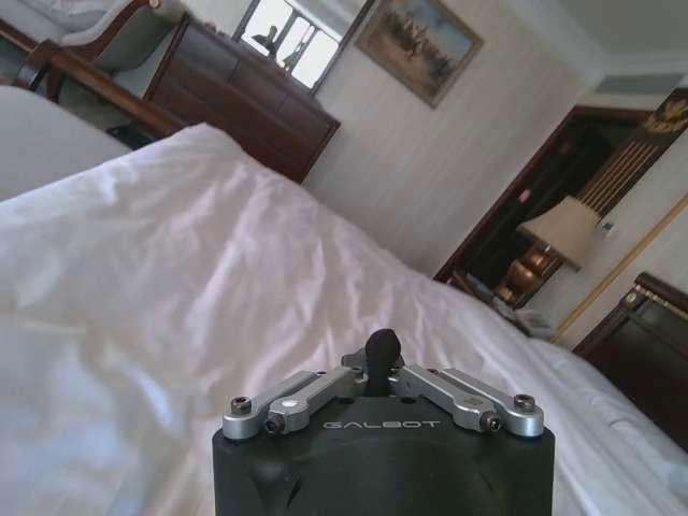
Of point (625,40) and point (662,257), the camera is closer to point (662,257).
From the lens, point (269,41) is about 3.03 m away.
A string stretched from point (662,257) to point (43,208) would measure 2.55 m.
Comparing point (335,135) and point (43,208), the smaller distance from the camera belongs to point (43,208).
The estimated depth of point (362,74) from the camera is 3.22 m.
As far as I can tell, point (341,70) is 3.19 m from the camera.
